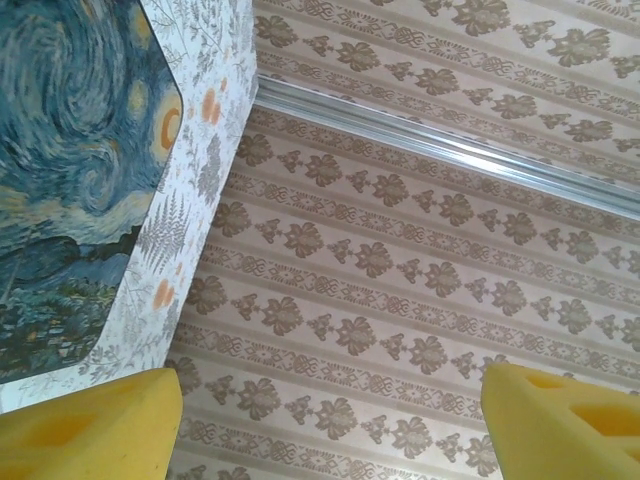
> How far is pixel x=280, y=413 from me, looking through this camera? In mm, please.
645 millimeters
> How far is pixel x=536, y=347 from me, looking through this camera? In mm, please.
730 millimeters
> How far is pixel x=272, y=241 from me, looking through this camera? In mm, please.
705 millimeters
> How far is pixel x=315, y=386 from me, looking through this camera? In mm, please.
662 millimeters
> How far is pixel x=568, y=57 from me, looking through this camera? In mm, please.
520 millimeters
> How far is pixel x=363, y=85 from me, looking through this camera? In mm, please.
686 millimeters
